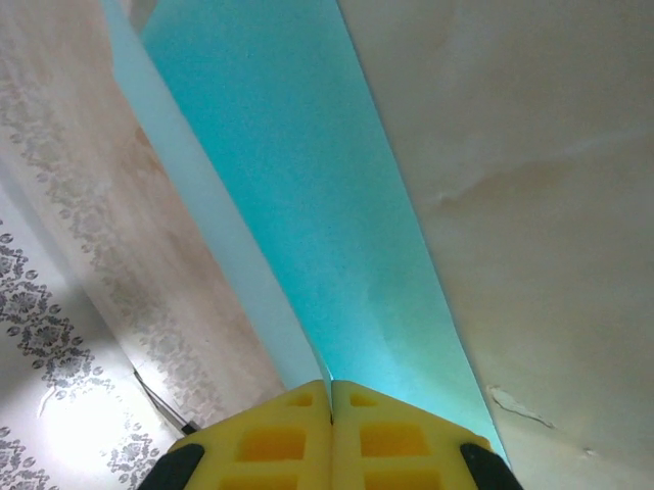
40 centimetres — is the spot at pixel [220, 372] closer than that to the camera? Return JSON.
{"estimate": true}
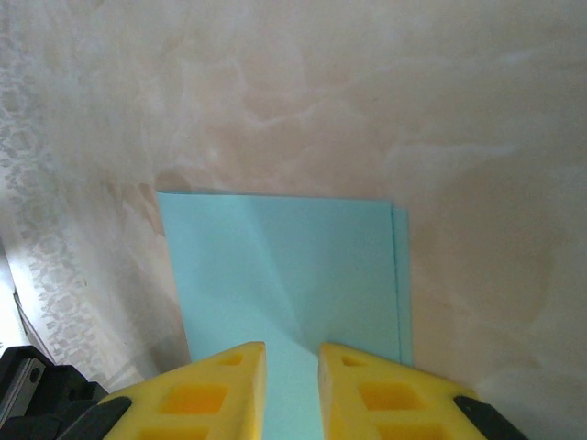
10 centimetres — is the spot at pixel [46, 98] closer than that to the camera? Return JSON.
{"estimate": false}
